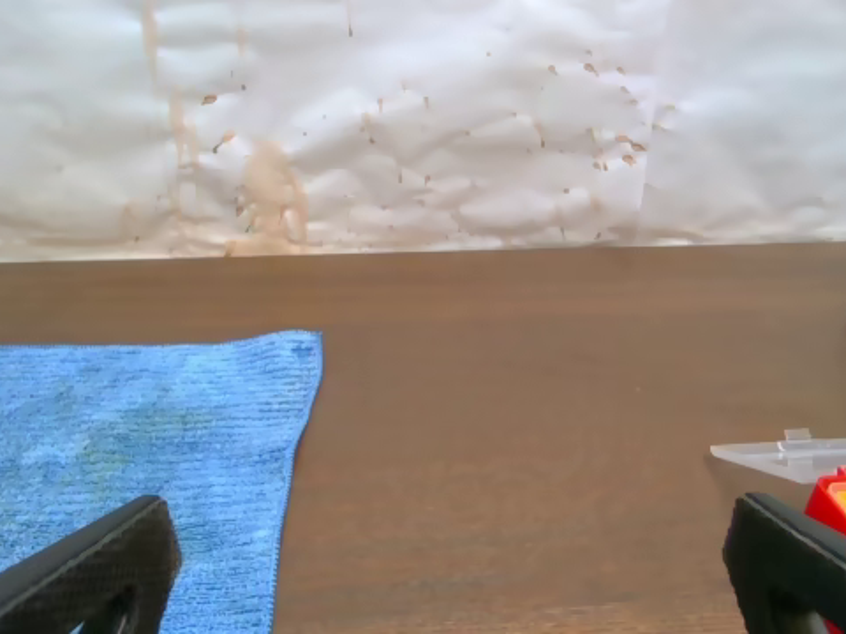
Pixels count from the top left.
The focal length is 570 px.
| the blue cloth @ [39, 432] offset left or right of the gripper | 26.8 centimeters to the left |
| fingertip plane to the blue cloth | 20.3 centimeters |
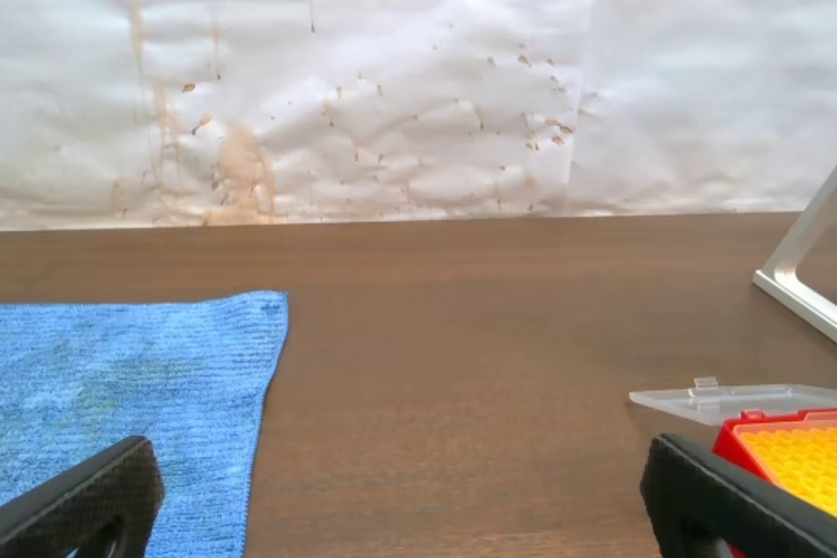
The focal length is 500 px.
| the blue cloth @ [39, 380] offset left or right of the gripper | 26.8 centimeters to the left |
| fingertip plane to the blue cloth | 20.3 centimeters |
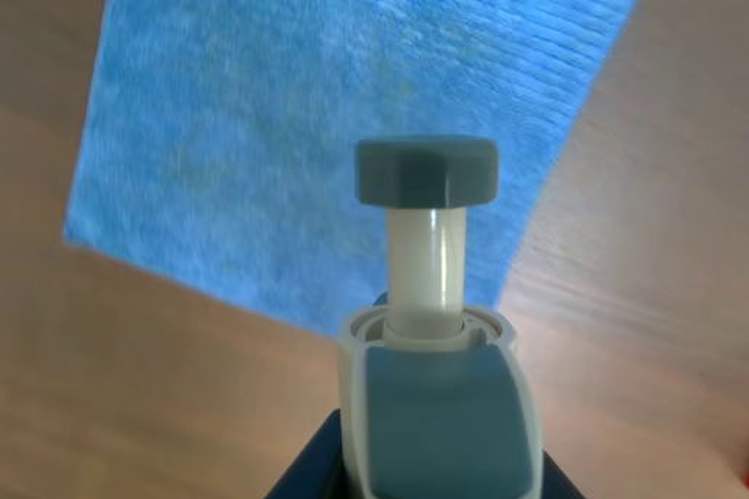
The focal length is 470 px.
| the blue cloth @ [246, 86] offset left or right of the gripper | 12.0 centimeters to the left |
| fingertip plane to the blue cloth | 24.1 centimeters |
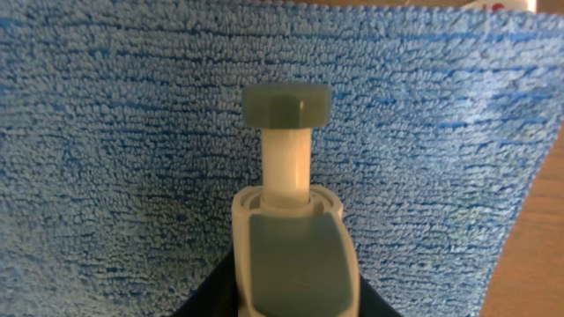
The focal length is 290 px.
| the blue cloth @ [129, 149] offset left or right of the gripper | 4.4 centimeters to the left |
